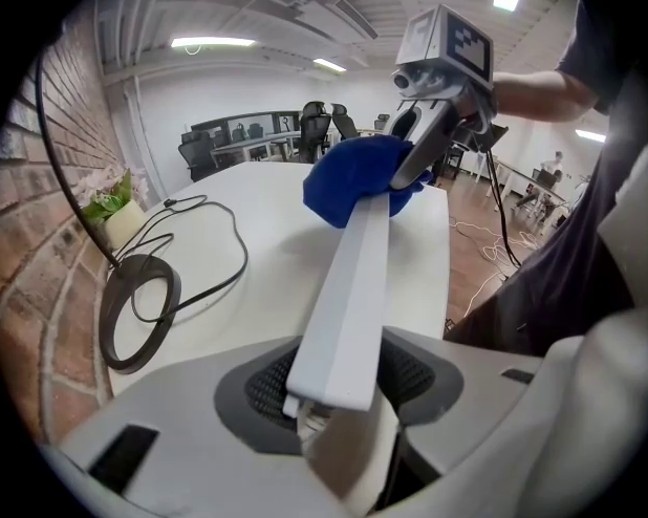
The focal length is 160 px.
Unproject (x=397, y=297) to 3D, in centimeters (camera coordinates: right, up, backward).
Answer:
(6.5, -3.4, -12.9)

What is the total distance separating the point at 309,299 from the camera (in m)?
0.136

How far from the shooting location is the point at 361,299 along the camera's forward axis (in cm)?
8.8

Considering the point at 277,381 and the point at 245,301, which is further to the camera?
the point at 245,301

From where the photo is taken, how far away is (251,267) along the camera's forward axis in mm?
166

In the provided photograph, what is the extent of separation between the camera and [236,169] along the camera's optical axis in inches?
21.25

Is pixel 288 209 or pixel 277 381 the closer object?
pixel 277 381

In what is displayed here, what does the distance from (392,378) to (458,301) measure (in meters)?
1.176

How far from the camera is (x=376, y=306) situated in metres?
0.085

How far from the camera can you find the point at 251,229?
220 mm

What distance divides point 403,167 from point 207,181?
0.626 m

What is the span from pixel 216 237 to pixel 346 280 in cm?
21.4

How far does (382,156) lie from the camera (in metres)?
0.120

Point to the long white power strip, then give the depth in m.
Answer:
[351, 296], 0.090 m

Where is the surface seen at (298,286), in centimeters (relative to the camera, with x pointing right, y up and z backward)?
(-2.4, -2.6, -14.6)

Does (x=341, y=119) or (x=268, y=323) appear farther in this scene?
(x=341, y=119)

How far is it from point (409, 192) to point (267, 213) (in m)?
0.210

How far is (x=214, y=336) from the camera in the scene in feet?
0.375
